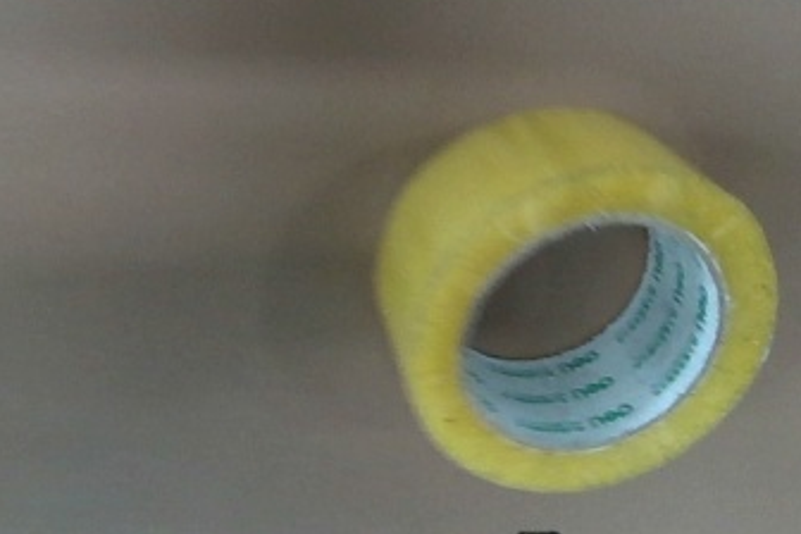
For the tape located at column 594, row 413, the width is 0.109 m.
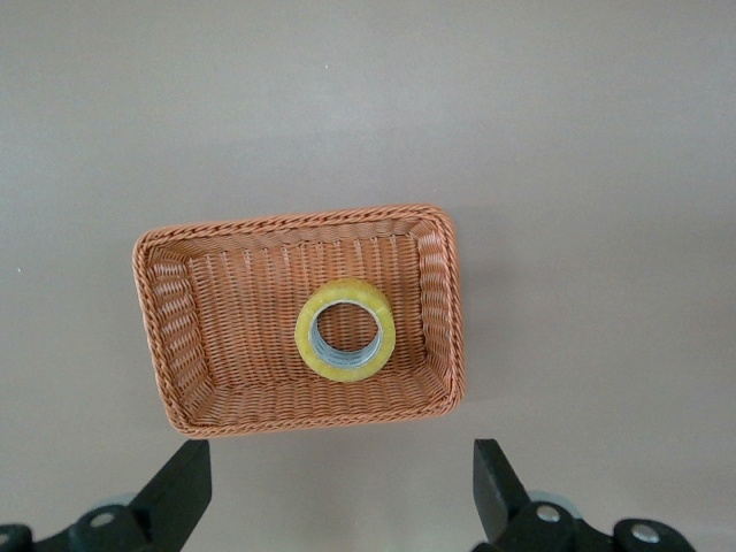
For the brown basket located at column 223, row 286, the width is 0.240 m.
